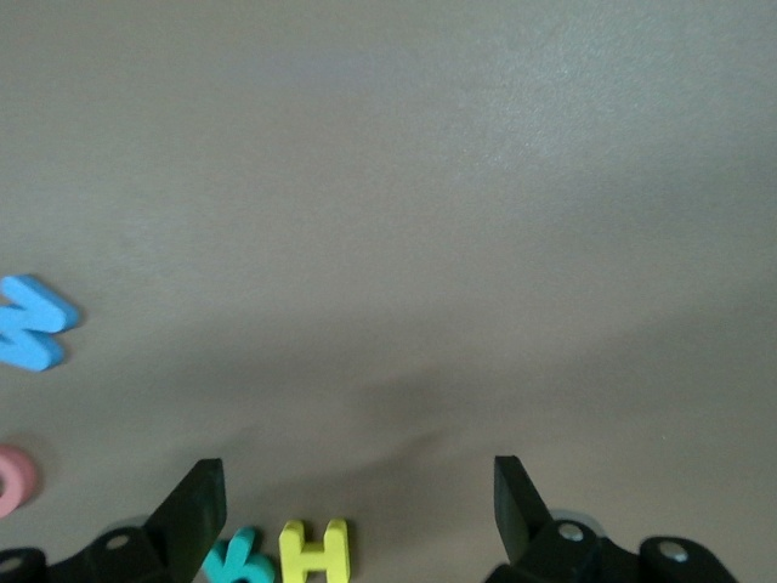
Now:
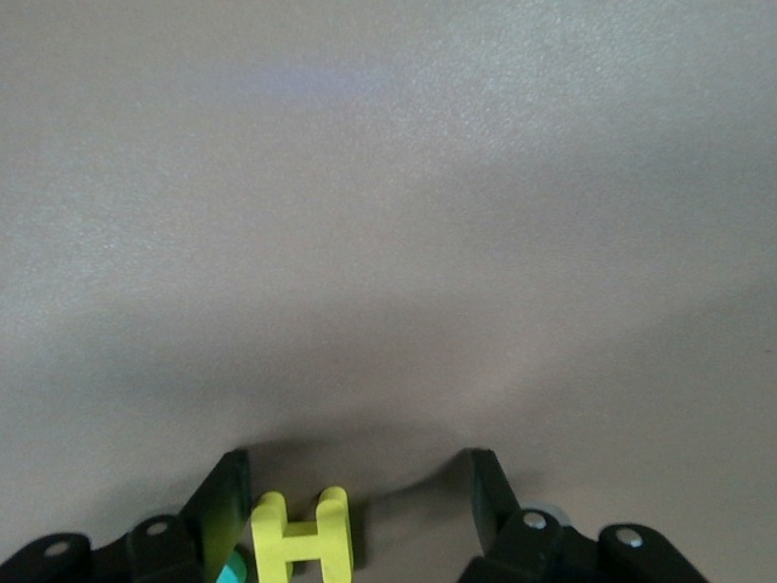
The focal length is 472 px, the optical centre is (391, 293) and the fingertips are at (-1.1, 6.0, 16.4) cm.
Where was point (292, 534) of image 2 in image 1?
[307, 550]
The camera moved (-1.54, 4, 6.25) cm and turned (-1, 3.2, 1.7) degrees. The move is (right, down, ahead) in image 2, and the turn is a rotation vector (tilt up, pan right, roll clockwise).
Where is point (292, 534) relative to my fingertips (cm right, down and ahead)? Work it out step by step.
Match in image 1: (307, 550)
Lens distortion: small, but the parallax is too slight for a reliable depth
Estimated depth ≈ 14.7 cm
Right of the camera = (x - centre x) * depth / focal length = (292 - 391) * 14.7 / 472 = -3.1 cm
Down from the camera = (y - centre y) * depth / focal length = (534 - 293) * 14.7 / 472 = 7.5 cm
From the fingertips = (right, down, depth) - fingertips = (-3.1, 7.5, 14.7) - (-1.1, 6.0, 16.4) = (-2.0, 1.5, -1.7) cm
Between the fingers? maybe
